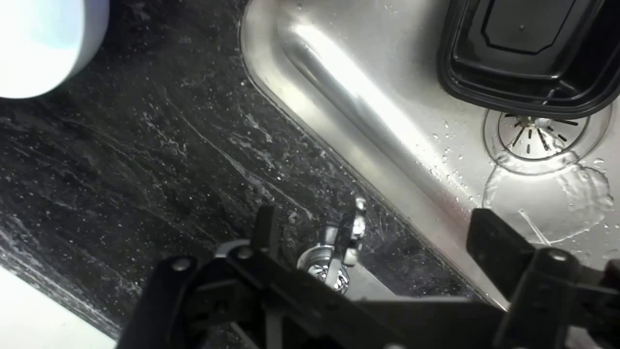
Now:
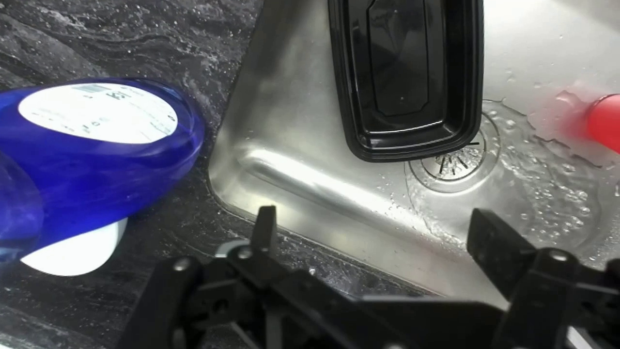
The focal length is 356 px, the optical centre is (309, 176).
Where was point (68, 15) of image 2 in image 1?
out of view
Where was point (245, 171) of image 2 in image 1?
[281, 48]
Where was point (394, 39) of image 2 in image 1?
out of view
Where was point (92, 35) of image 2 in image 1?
out of view
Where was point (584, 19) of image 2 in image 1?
out of view
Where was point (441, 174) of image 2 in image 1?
[513, 147]
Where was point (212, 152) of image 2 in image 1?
out of view
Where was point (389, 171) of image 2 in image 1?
[456, 121]
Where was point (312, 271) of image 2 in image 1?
[339, 209]
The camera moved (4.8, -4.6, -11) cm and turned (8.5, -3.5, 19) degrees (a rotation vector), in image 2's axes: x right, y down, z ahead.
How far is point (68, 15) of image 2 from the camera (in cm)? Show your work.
In image 1: out of view, so can't triangulate
Estimated depth ~ 29.2 cm
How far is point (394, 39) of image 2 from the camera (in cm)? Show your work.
In image 1: out of view, so can't triangulate
Estimated depth ~ 41.1 cm
